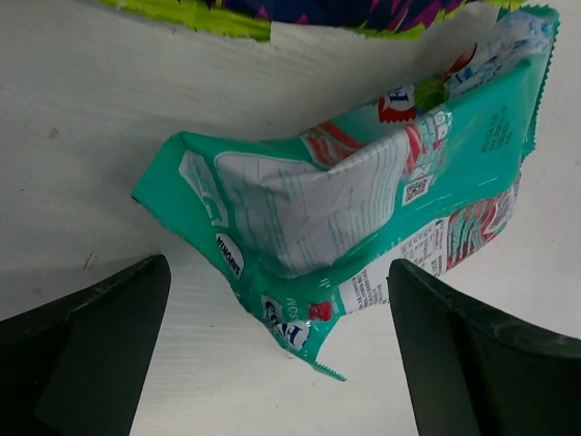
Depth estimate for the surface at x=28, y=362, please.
It's 2.9 inches away.

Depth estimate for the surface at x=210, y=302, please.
It's 6.7 inches away.

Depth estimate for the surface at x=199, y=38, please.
It's 4.8 inches away.

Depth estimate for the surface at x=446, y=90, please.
It's 5.7 inches away.

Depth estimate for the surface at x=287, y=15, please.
It's 3.6 inches away.

